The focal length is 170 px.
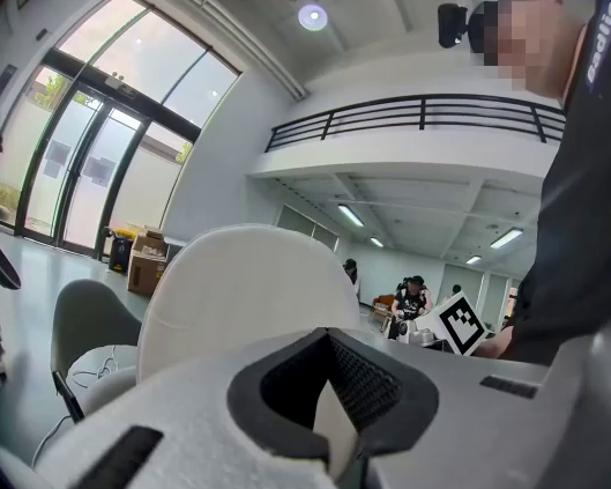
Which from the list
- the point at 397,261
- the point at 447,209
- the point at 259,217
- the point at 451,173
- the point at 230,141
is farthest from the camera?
the point at 397,261

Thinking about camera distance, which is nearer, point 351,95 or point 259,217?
point 351,95

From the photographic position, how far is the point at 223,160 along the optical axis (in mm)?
2976

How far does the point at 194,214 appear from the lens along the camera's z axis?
2832mm

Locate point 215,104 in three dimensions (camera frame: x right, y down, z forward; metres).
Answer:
(-1.817, -2.698, 2.716)

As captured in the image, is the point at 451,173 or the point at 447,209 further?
the point at 447,209

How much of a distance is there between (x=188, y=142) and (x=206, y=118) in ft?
1.944

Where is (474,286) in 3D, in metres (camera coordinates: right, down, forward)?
(5.698, 1.443, 4.290)

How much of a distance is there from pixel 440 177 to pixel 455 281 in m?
4.963

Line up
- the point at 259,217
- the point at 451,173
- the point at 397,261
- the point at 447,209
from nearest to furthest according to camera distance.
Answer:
1. the point at 451,173
2. the point at 447,209
3. the point at 259,217
4. the point at 397,261

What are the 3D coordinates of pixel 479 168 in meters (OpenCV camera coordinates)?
(1.584, -0.721, 1.074)

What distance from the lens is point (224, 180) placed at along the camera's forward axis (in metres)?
3.094

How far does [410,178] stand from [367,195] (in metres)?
1.028

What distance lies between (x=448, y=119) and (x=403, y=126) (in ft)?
1.926

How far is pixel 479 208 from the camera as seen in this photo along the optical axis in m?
1.939

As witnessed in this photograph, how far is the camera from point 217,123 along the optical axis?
270.3 centimetres

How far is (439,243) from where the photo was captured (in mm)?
3895

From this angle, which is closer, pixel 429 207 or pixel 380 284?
pixel 429 207

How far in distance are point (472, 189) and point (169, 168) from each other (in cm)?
447.6

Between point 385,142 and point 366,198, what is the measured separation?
155.1cm

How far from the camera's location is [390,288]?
557.3 centimetres

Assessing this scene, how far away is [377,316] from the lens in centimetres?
457.9

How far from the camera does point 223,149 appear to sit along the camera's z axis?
9.585 ft
